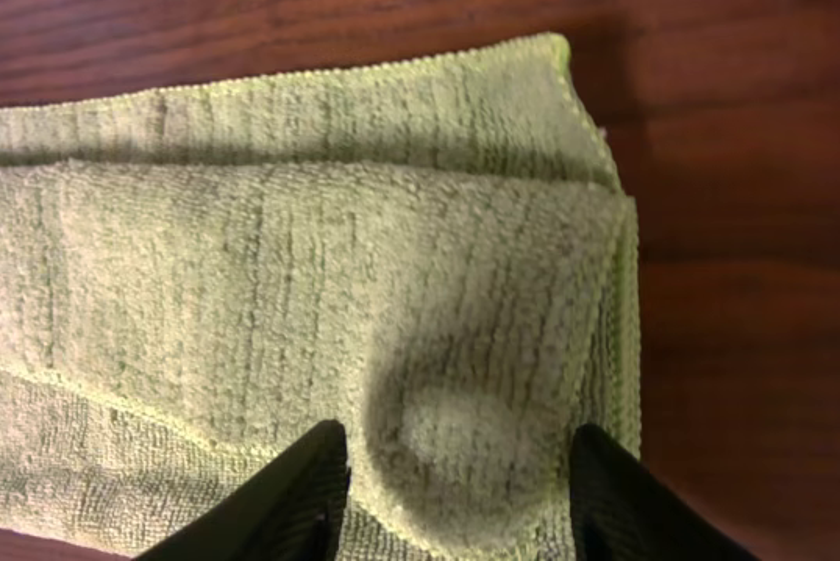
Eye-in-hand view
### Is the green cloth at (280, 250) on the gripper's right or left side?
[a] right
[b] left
b

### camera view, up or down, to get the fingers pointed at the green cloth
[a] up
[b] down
a

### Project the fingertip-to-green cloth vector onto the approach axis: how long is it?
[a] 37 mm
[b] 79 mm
a

